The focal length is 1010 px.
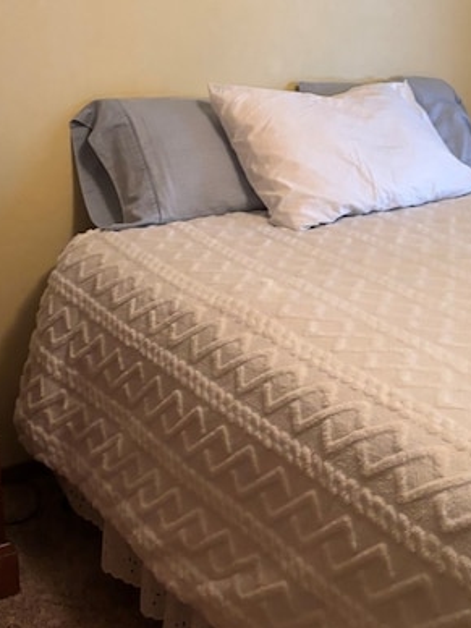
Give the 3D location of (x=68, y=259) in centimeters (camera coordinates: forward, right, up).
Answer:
(243, -40, 13)

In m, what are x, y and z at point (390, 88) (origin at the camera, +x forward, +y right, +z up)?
(2.83, 0.45, 0.65)

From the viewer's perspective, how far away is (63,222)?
2.67 m

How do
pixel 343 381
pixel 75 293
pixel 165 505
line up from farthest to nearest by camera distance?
pixel 75 293, pixel 165 505, pixel 343 381

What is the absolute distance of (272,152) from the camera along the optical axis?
2.50m

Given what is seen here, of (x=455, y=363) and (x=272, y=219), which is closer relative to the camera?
(x=455, y=363)

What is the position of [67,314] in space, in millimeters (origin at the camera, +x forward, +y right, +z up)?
(2372, -389, 2)

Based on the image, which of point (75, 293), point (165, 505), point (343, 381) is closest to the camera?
point (343, 381)

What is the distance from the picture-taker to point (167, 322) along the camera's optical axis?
6.59ft

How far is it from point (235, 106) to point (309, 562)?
1338mm

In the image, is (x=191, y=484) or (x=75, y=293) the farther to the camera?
(x=75, y=293)

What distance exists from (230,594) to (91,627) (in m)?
0.59

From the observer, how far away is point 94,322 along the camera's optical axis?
2.25 metres

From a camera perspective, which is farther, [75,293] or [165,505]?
[75,293]

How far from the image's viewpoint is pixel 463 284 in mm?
2050

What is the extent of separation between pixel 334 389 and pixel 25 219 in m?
1.26

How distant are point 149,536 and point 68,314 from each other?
58 cm

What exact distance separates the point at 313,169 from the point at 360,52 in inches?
27.1

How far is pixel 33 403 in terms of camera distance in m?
2.47

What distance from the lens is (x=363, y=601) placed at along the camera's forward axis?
151 centimetres

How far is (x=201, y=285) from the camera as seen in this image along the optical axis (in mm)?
2063

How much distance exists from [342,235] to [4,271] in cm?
89

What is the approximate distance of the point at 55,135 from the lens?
8.50 feet
